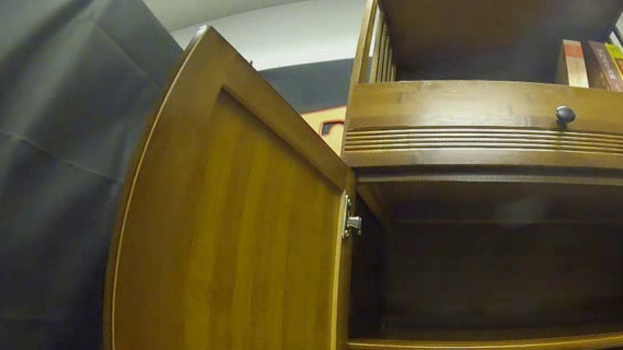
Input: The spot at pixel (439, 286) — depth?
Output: roughly 613 mm
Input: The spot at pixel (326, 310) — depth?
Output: roughly 320 mm
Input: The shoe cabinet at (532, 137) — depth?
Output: roughly 345 mm
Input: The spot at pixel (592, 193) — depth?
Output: roughly 337 mm
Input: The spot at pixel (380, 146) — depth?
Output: roughly 404 mm
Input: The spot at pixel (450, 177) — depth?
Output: roughly 365 mm
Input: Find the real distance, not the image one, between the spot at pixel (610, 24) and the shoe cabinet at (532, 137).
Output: roughly 566 mm
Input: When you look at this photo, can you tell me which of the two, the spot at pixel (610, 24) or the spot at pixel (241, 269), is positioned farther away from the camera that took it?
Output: the spot at pixel (610, 24)
